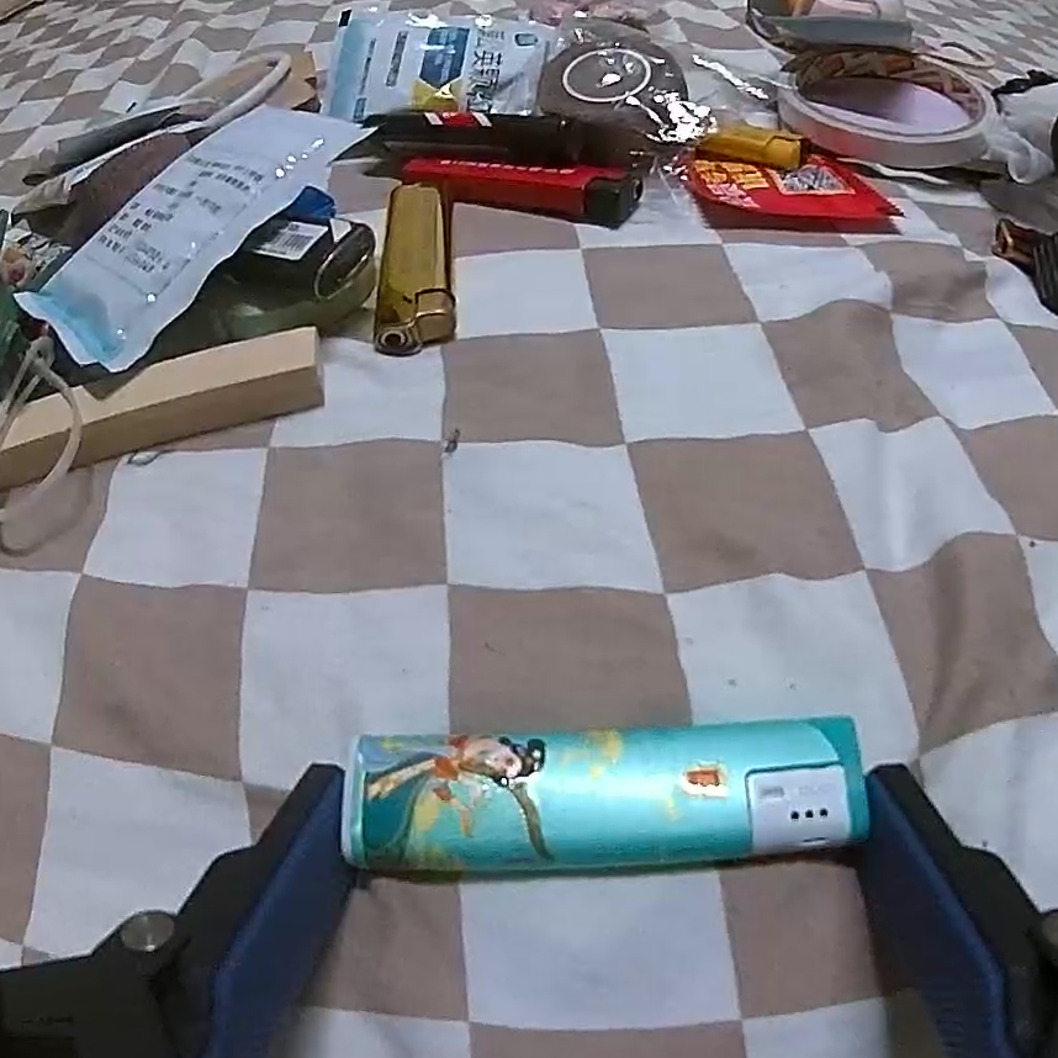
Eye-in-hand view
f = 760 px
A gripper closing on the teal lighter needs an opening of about 21mm.
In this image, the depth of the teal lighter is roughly 107mm.
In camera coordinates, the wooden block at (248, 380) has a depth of 153mm.
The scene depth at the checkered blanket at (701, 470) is 153mm.
